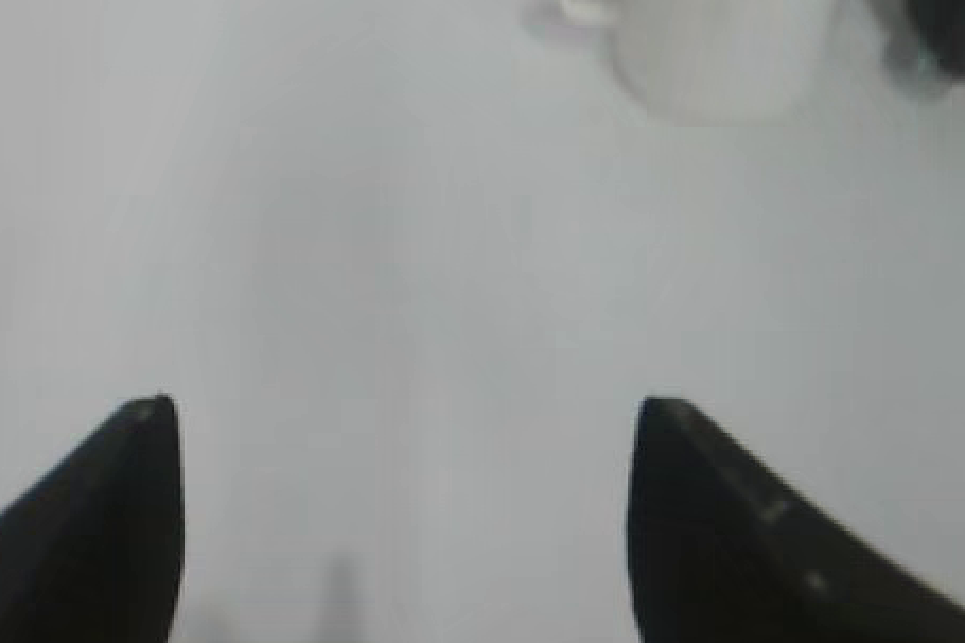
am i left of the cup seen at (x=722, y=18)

yes

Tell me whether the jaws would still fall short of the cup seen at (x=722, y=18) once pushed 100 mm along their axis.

yes

